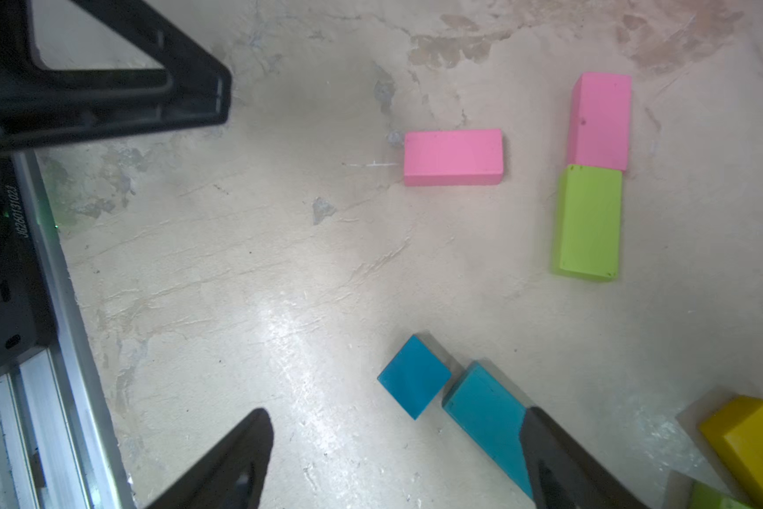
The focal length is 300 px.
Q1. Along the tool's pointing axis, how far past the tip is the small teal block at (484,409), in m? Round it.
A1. 0.05 m

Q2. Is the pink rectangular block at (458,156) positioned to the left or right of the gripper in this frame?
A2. Right

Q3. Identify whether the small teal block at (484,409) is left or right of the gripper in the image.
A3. Right

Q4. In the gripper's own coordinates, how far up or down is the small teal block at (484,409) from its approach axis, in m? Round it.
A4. 0.05 m down

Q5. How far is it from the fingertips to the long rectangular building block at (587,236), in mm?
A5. 142 mm

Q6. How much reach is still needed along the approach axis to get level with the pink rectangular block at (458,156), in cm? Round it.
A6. 13 cm

